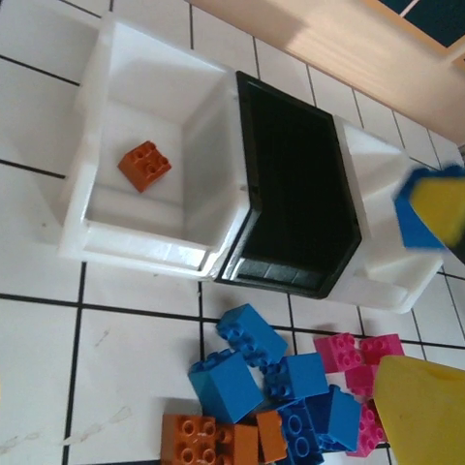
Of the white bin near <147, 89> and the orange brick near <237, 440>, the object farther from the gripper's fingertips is the white bin.
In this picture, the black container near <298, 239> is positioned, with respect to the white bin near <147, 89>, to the right.
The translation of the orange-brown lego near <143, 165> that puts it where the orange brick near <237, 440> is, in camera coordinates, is 2.7 in right, 7.7 in down and 2.5 in back.
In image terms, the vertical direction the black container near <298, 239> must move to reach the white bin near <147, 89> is up.
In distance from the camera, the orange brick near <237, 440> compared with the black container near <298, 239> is closer.
